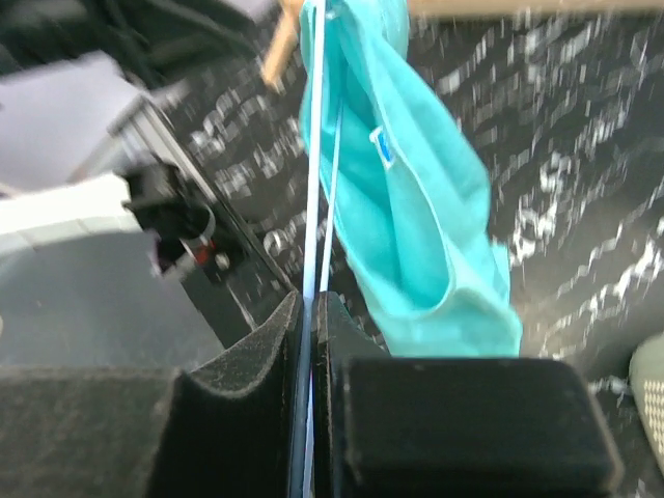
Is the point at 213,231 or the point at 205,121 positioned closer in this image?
the point at 213,231

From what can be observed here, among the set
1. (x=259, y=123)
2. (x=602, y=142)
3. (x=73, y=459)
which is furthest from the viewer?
(x=259, y=123)

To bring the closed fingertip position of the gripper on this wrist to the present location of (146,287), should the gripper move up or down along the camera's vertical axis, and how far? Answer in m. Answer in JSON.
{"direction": "down", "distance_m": 0.039}

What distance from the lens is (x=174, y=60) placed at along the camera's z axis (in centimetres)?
30.7

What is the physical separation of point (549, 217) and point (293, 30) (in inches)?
19.66

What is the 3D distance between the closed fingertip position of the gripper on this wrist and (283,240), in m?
0.43

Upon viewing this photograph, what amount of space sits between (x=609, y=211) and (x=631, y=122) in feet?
0.36

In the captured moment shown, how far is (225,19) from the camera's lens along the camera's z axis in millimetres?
344

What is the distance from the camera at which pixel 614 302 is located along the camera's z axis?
41.4 centimetres

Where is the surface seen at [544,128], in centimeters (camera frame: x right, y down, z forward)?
(25.6, -15.1, 49.0)

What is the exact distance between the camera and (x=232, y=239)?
0.60m

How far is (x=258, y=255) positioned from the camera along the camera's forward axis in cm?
58.7

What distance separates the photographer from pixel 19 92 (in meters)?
0.63

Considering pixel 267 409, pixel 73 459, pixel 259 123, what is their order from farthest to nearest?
pixel 259 123
pixel 267 409
pixel 73 459

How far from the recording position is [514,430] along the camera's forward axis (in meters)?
0.03

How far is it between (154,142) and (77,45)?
457mm

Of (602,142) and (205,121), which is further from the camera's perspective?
(205,121)

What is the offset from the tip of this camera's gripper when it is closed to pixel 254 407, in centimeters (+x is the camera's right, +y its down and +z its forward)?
(-0.3, 0.5, -9.3)

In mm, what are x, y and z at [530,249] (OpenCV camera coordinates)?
(223, -4, 458)

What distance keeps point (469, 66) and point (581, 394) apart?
1.979ft

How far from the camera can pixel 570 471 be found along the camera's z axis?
0.095ft

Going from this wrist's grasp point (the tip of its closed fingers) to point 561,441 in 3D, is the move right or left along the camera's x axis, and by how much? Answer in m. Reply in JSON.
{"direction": "right", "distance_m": 0.025}

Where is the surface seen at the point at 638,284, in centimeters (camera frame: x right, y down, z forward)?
(31.2, 3.3, 41.2)

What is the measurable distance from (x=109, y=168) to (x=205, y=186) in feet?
0.79

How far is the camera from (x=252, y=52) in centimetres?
31.8

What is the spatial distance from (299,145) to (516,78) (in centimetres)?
30.8

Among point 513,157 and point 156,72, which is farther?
point 513,157
